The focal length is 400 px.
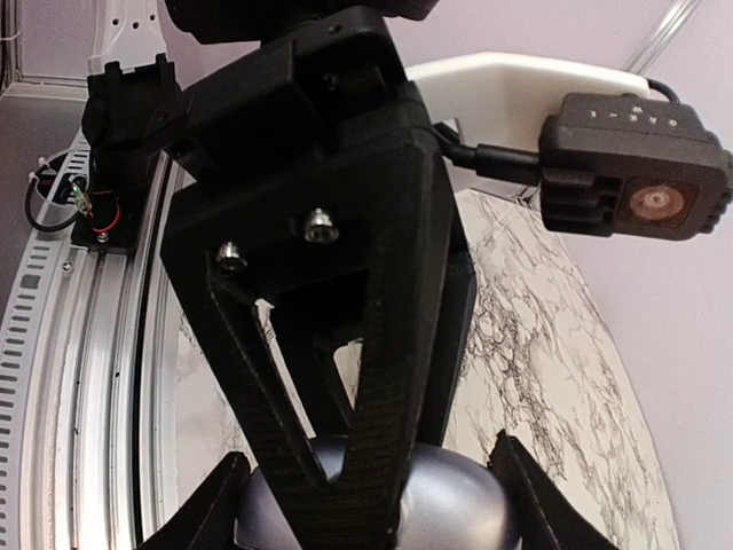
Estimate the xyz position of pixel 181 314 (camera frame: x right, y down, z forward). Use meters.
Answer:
(-0.158, 0.038, 0.330)

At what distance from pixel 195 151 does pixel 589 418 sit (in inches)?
23.18

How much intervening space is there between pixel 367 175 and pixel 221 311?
0.04 meters

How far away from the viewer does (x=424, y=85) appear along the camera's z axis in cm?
9.1

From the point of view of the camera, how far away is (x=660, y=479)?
0.46m

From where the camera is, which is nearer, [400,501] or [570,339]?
[400,501]

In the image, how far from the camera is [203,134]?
0.07 metres

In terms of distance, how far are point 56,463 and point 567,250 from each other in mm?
866

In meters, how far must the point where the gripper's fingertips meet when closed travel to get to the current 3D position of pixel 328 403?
0.02

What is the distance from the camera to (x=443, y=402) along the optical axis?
9.8 cm

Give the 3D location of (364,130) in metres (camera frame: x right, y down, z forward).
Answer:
(0.001, -0.027, 0.073)

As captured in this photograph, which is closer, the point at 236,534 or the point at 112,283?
the point at 236,534

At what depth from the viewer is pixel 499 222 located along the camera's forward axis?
2.201 feet

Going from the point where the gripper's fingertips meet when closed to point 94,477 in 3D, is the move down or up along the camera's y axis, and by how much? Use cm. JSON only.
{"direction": "down", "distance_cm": 9.8}

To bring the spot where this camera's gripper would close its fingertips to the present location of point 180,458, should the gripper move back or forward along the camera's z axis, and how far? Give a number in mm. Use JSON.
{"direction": "forward", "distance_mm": 165}

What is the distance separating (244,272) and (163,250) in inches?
0.78

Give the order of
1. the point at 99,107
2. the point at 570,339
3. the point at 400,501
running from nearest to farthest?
the point at 400,501 < the point at 99,107 < the point at 570,339

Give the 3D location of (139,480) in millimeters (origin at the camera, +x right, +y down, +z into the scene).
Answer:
(-161, 154, 234)

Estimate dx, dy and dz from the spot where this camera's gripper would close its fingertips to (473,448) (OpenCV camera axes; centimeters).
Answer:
(12.0, 13.1, 27.9)

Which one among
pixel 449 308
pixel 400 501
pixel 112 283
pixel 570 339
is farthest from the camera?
pixel 570 339

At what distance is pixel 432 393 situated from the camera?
3.89 inches

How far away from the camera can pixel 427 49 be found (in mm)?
547

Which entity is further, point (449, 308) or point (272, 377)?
point (449, 308)

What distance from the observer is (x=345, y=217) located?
71 mm

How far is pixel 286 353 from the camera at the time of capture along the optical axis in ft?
0.39

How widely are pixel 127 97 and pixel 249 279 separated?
0.29 metres

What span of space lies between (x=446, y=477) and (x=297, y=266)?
0.172ft
